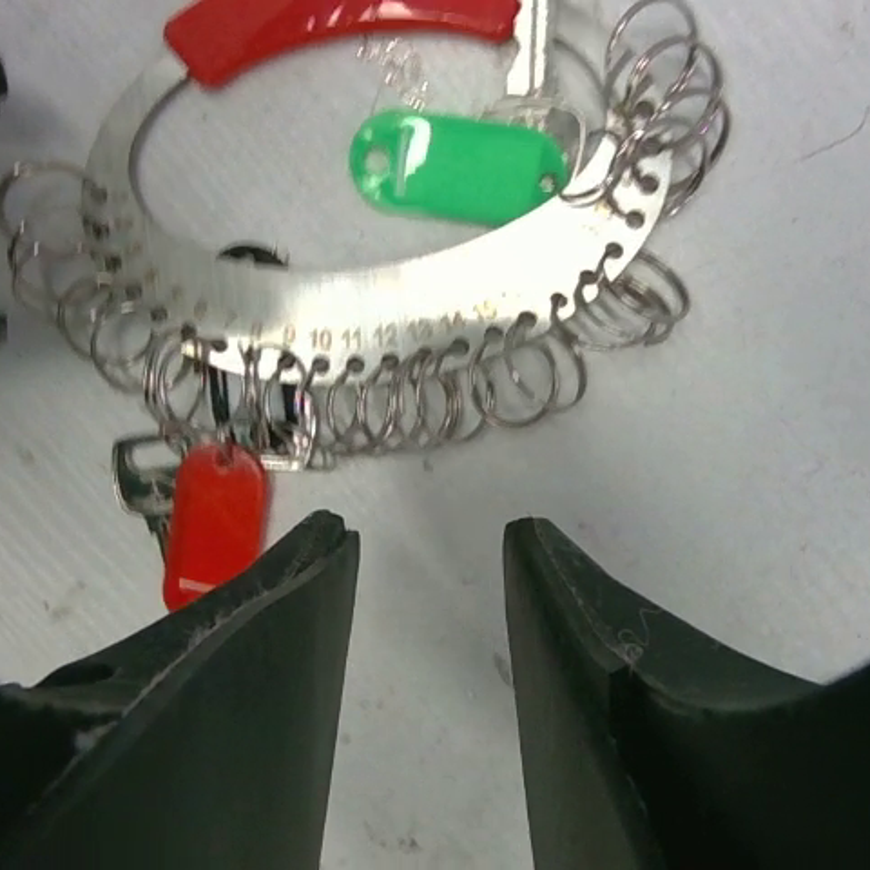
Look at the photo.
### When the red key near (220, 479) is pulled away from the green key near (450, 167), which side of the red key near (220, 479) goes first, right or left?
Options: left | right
left

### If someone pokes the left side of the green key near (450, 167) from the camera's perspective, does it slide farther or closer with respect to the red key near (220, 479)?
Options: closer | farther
farther

